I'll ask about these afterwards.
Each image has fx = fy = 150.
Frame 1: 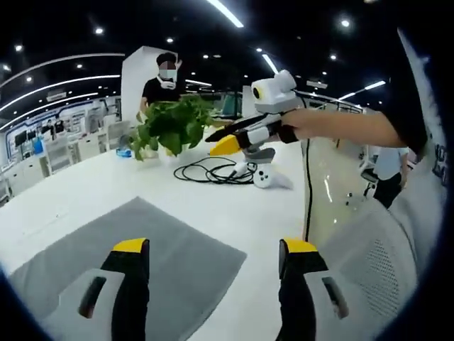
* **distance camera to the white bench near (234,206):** 38 centimetres.
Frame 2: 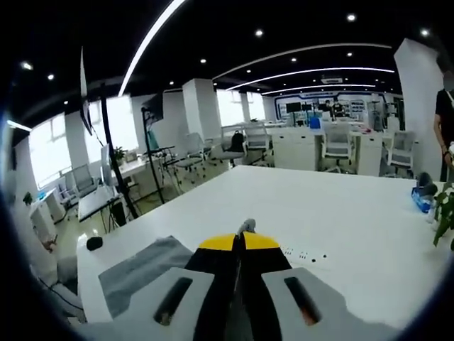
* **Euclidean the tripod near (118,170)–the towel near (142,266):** 60 centimetres.
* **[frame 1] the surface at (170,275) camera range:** 19 centimetres.
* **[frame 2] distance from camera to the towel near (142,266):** 30 centimetres.
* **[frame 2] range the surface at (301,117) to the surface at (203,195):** 562 centimetres.
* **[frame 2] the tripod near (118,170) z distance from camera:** 67 centimetres.
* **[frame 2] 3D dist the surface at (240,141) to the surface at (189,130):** 250 centimetres.
